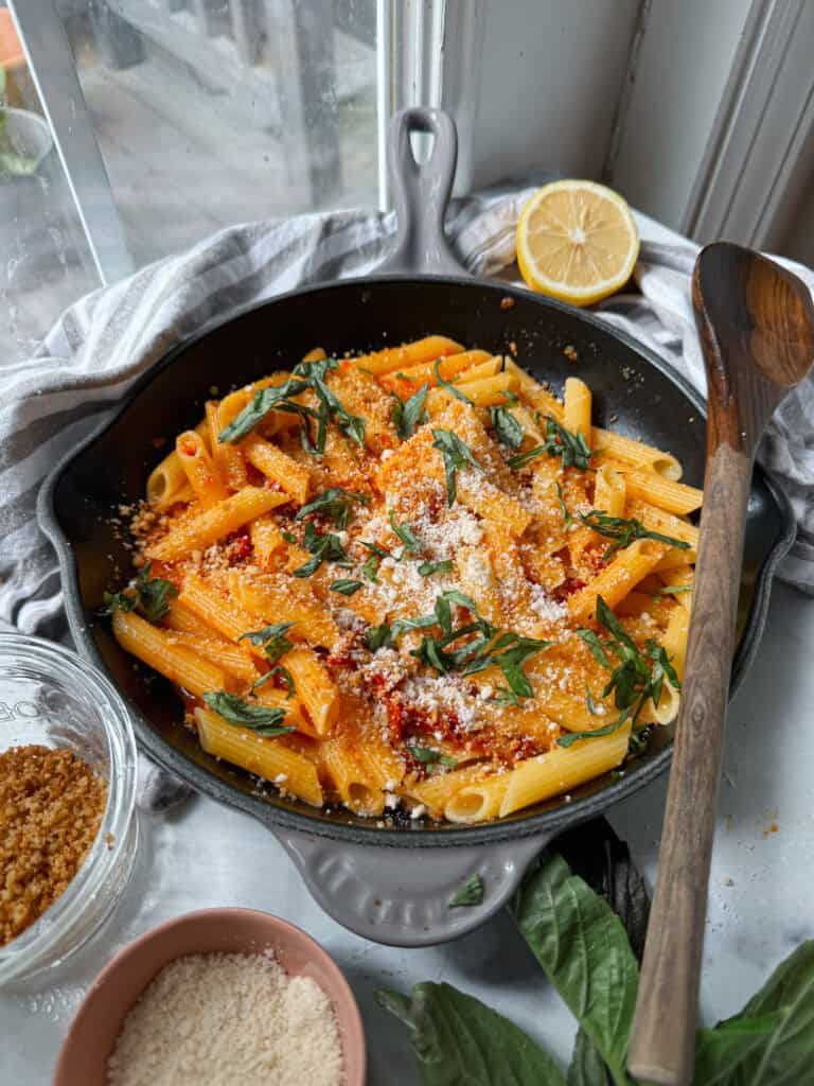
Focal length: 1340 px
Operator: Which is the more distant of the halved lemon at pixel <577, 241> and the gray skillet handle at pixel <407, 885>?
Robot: the halved lemon
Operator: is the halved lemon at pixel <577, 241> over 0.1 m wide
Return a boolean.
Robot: false
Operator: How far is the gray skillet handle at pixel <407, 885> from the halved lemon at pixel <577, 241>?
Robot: 306 mm
